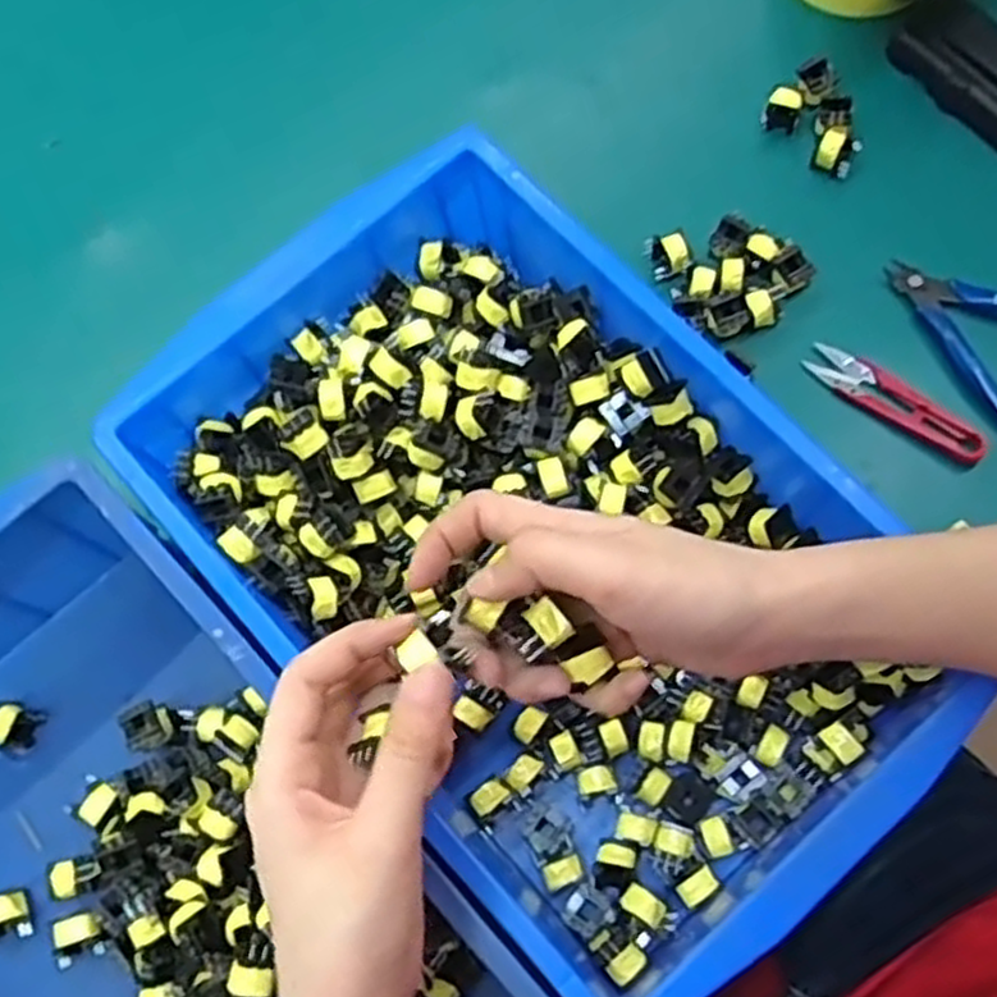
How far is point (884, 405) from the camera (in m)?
0.508
